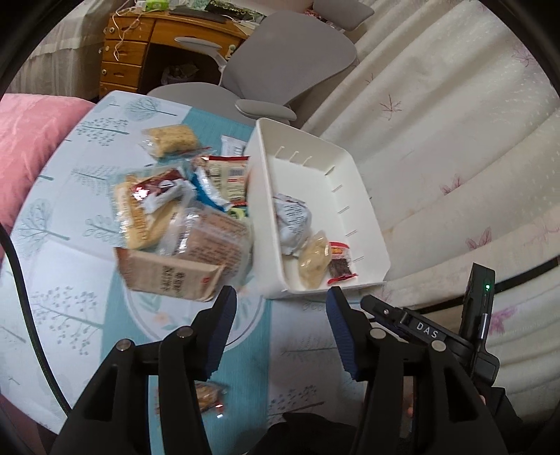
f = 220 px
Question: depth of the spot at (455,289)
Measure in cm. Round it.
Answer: Roughly 23 centimetres.

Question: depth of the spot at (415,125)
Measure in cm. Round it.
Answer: Roughly 37 centimetres.

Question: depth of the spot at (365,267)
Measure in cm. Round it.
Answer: Roughly 41 centimetres.

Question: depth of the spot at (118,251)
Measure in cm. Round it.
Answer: Roughly 19 centimetres.

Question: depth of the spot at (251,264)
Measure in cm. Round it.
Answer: Roughly 32 centimetres.

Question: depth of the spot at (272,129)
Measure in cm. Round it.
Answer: Roughly 38 centimetres.

